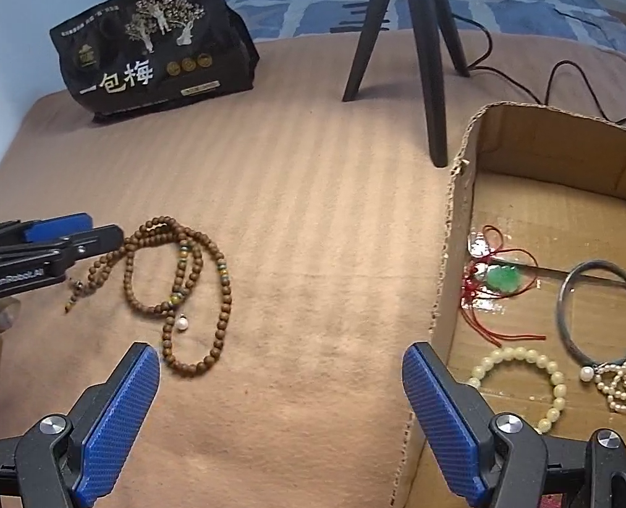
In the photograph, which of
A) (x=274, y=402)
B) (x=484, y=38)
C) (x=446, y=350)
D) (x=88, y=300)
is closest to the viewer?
(x=446, y=350)

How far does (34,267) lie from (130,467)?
14.5 cm

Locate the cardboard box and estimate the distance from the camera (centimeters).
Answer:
(455,231), 19.2 centimeters

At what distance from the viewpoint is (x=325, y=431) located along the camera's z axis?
0.656 ft

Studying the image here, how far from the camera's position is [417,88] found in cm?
34.0

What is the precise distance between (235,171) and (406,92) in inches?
7.17

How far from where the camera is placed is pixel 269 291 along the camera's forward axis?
25.6cm

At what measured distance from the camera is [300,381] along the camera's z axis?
0.719 ft

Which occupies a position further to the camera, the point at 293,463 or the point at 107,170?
the point at 107,170

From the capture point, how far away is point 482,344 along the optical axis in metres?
0.202

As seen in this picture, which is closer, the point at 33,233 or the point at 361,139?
the point at 33,233

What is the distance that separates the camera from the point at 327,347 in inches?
8.95

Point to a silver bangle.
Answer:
(597, 311)

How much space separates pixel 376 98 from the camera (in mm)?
343

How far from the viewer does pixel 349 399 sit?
0.207m

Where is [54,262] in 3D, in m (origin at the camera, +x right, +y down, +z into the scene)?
(-0.150, 0.006, 0.184)

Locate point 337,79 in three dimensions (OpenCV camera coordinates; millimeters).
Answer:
(29, -183, 370)

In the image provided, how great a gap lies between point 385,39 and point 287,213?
272mm

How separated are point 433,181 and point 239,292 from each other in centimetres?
16.6
